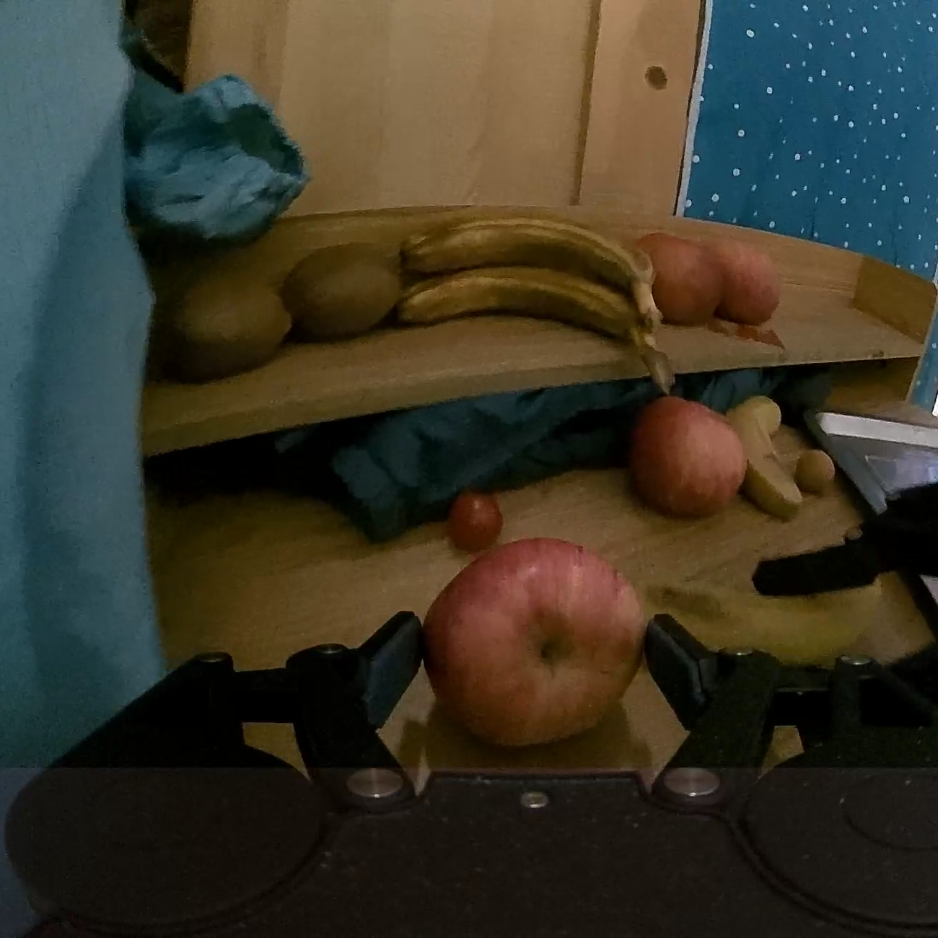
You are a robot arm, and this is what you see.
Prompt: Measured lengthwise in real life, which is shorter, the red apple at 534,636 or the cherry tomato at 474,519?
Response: The cherry tomato.

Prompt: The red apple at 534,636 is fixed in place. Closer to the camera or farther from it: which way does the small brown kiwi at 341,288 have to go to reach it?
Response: Closer.

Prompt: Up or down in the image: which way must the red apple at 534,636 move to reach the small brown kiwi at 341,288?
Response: Up.

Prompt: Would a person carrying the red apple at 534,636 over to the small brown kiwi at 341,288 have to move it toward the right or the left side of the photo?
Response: Left.

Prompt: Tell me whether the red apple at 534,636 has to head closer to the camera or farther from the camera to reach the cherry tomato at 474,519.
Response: Farther.

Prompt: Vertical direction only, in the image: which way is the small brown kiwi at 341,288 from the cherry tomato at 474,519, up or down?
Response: Up.

